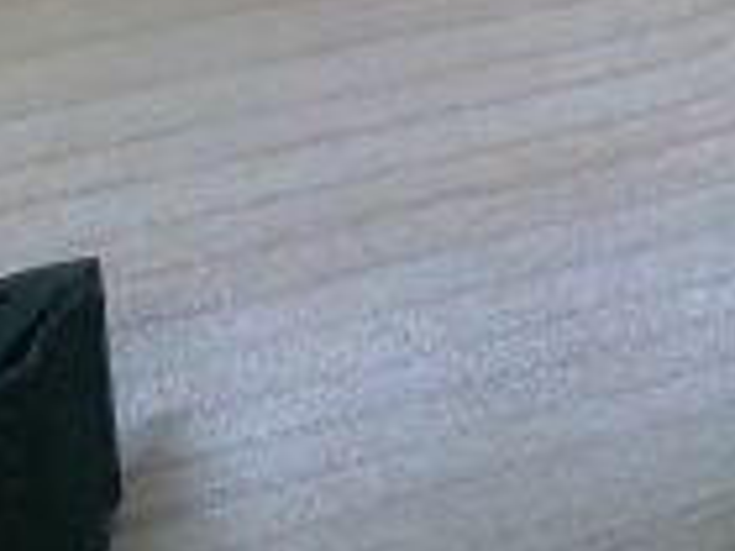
Query: How far does the camera sit from pixel x=706, y=275? Round it.
Result: 11 centimetres
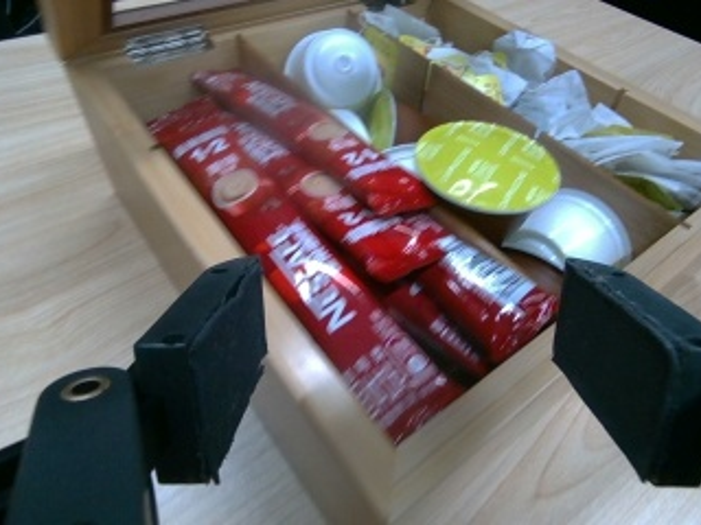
Query: How far does the camera sit from the yellow capsule located at x=487, y=165? Round it.
Result: 17 centimetres
